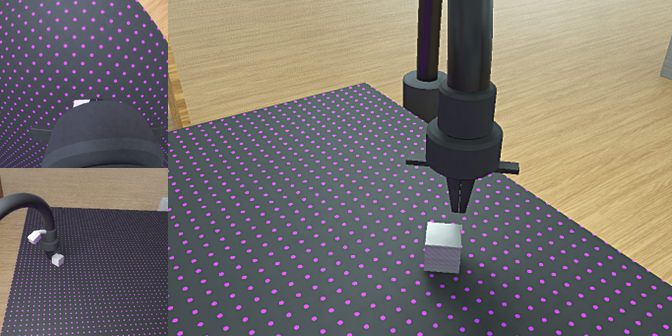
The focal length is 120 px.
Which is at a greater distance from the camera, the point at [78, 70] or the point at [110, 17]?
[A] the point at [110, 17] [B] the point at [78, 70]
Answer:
B
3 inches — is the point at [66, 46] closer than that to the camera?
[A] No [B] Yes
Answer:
A
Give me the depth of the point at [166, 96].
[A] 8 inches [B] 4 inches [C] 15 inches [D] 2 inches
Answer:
A
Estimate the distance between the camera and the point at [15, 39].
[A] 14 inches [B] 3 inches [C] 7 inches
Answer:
C
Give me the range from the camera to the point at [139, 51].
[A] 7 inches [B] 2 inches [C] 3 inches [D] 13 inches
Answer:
A
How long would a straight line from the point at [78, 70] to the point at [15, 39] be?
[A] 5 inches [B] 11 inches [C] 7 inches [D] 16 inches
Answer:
A
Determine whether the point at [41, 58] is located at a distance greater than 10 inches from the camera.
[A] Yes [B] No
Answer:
B
